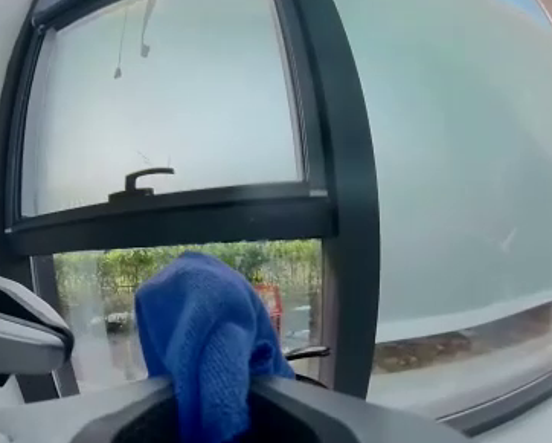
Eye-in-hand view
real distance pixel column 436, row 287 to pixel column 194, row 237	597 millimeters
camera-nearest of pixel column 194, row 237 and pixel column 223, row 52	pixel column 194, row 237
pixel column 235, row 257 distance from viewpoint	535 millimeters
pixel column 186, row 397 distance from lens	65 millimeters
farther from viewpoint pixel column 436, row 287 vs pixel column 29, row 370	pixel column 436, row 287
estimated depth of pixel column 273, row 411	65 millimeters
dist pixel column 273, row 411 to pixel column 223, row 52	681 millimeters
